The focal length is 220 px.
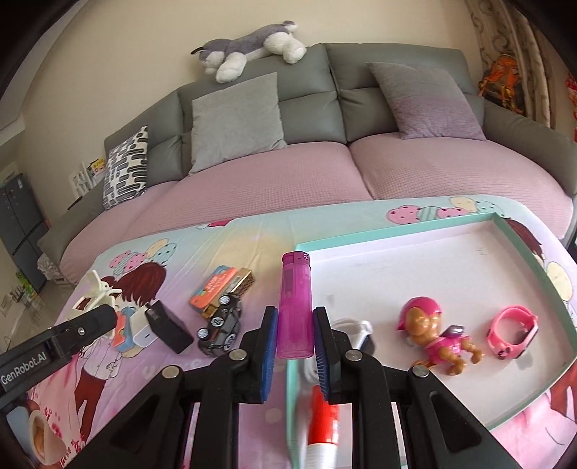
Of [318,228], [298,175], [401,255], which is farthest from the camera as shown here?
[298,175]

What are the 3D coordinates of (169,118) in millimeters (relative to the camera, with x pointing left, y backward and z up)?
(664, -899, 739)

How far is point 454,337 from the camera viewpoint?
0.13 m

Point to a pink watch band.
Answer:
(512, 332)

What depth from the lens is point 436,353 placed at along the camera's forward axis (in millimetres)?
132

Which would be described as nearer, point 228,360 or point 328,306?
point 228,360

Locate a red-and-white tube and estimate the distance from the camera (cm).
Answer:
[323,422], 11.4 cm

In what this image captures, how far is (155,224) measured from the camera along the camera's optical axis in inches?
20.86

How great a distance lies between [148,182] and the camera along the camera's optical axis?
0.96m

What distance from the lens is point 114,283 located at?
334 mm

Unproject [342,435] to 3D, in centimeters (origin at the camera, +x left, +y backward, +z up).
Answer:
(-3.8, -12.4, -13.7)

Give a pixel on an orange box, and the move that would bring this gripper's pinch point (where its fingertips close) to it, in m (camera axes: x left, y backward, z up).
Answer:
(212,289), offset (0.097, -0.124, -0.005)

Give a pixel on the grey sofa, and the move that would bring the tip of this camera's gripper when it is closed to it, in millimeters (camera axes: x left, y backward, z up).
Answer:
(360,93), offset (-282, -588, 712)

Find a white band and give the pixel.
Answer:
(355,330)

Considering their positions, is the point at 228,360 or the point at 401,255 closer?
the point at 228,360

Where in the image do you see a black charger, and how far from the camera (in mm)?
(169,324), 199 mm

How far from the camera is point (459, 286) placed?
187 millimetres

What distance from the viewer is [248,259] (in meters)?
0.31

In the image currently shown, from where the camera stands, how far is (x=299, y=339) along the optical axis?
0.11m

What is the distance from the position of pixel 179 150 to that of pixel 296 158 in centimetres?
72.0

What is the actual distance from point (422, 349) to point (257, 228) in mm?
296

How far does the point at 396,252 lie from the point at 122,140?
1.57 metres

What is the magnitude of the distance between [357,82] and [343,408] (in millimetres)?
1072
